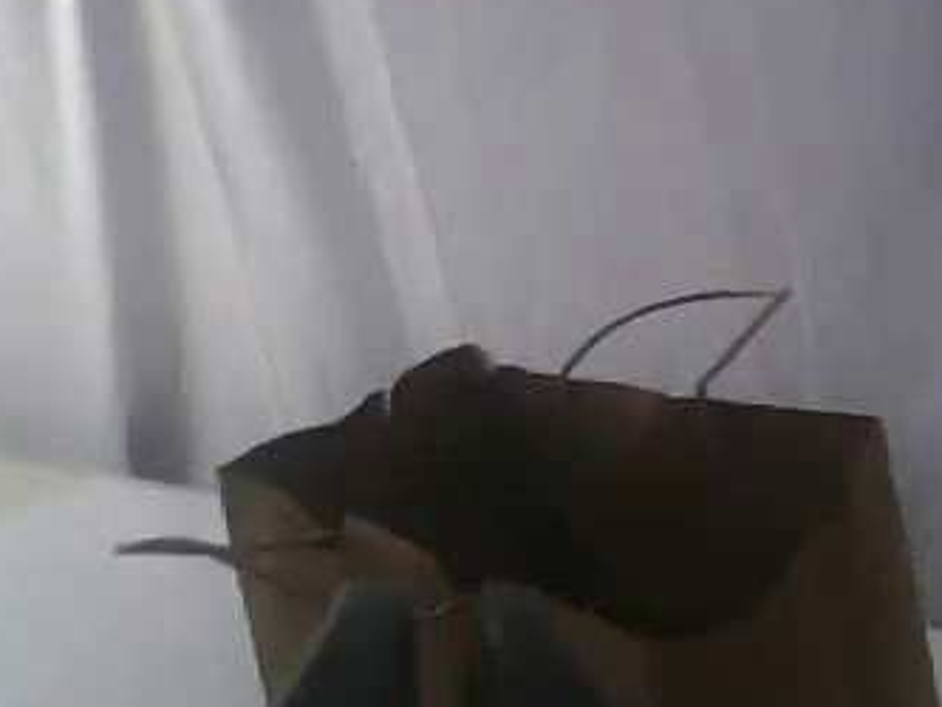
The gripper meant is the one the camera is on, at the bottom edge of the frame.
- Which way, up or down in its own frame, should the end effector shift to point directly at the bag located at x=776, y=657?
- down
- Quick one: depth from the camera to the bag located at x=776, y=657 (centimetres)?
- 35.6 centimeters
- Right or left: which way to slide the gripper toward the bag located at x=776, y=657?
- right
